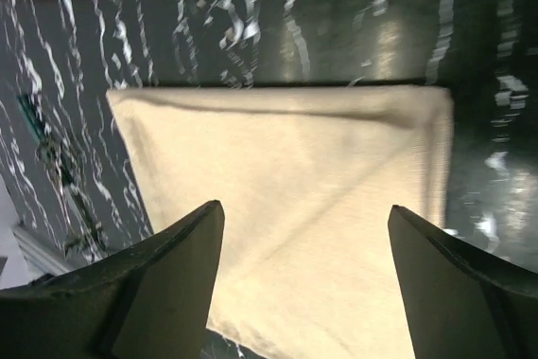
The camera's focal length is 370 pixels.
Tell me how much farther the gripper must advance to line up with the cloth at [307, 168]. Close to 64mm.
The cloth at [307, 168], left or right of the fingertips, and how much? I'd say 3mm to the right.
